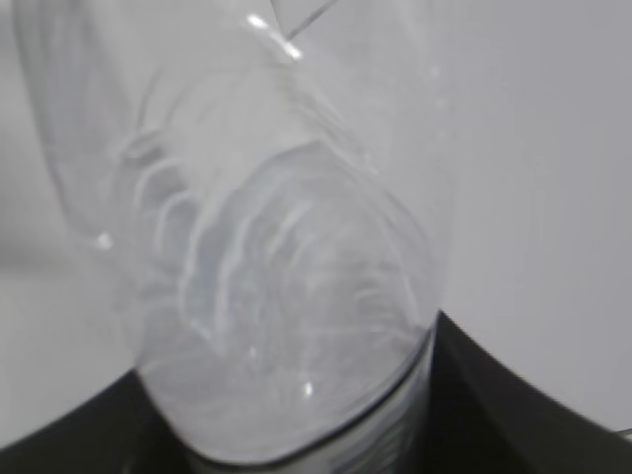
> How far is the surface at 464,304 from me, looking through this camera, in mm? Return JSON.
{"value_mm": 370}
> Could you tell me how far apart the surface at 531,258 and the surface at 464,304 really are, in mm? Return JSON.
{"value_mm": 60}
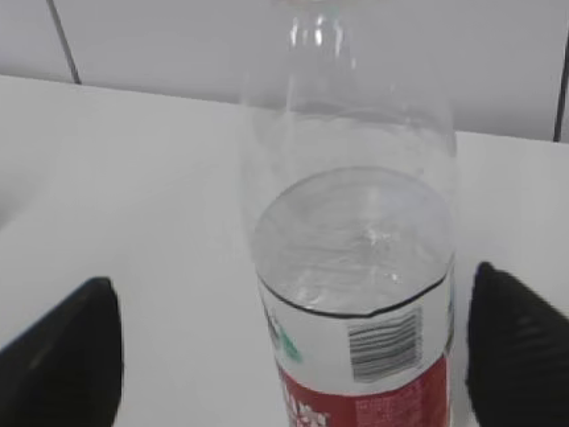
> How far is the surface at 178,391 from me, looking through this camera, in mm? Return JSON.
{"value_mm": 324}
> Could you tell me how far apart the surface at 219,101 and the surface at 178,391 really are, in mm? Return JSON.
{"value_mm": 282}
